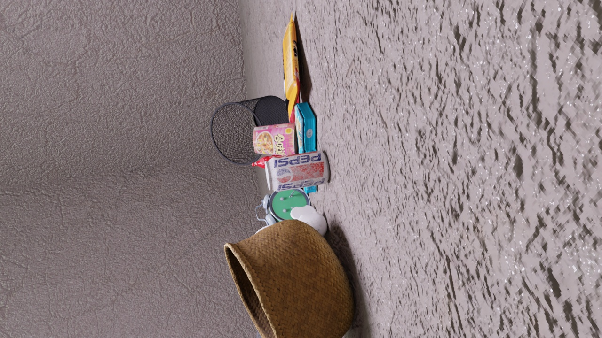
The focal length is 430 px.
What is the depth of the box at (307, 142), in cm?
110.0
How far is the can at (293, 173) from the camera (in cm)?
97.8
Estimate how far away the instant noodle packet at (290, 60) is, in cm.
110.1
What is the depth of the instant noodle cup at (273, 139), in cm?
113.6
